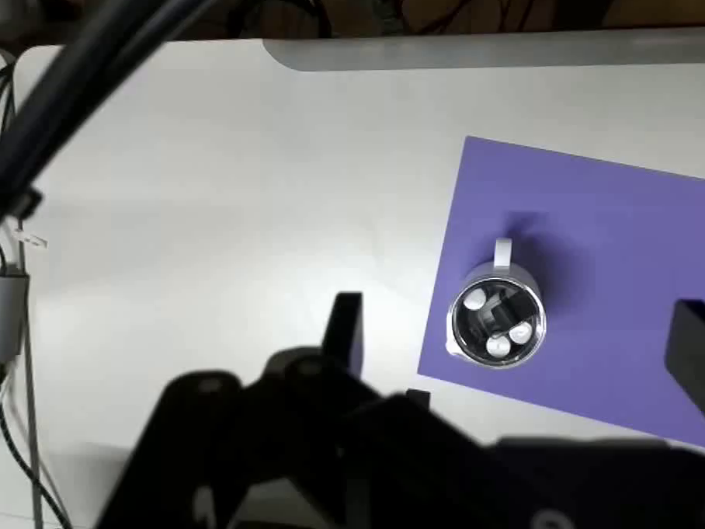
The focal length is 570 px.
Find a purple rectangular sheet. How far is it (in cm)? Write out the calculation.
Position in the image: (638, 238)
Edges: (582, 415), (636, 167)
Apparent size = √((636 − 582)² + (415 − 167)²) = 254 px
True size ≈ 25.9 cm
Depth = focal length × true size ÷ apparent size = 570 × 25.9 ÷ 254 = 58.1 cm
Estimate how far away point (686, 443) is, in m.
0.578
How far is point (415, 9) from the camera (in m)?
1.400
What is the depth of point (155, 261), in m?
0.656
